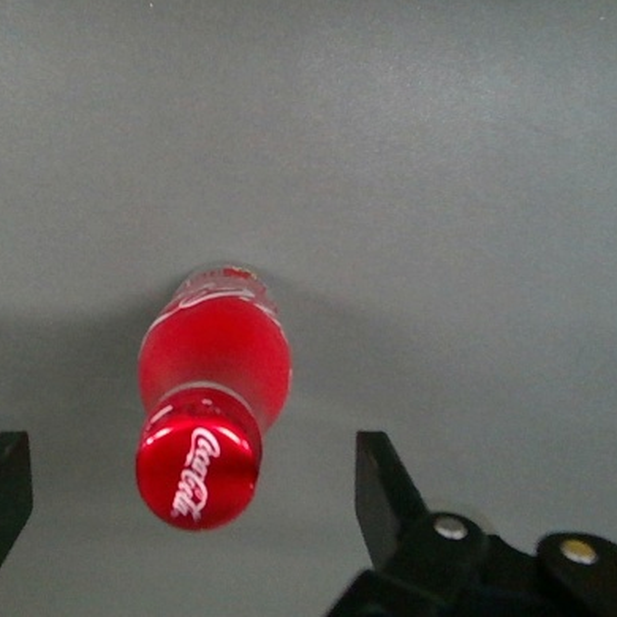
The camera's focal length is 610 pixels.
1. how far forward must the claw go to be level with the bottle
Report lengths in cm.
1.6 centimeters
2. How far should you strafe to line up with the bottle? Report lengths in cm.
right 0.7 centimeters
3. From what the wrist cam shows, up or down to be dead-on the bottle?
up
